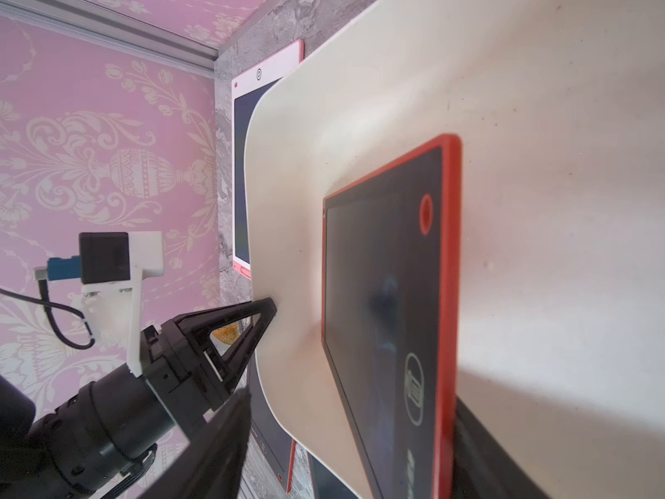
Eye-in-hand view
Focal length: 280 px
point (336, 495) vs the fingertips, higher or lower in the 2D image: lower
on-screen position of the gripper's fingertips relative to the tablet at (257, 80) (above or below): below
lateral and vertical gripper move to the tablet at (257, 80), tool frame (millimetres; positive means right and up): [-119, 105]
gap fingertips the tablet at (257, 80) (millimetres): 414
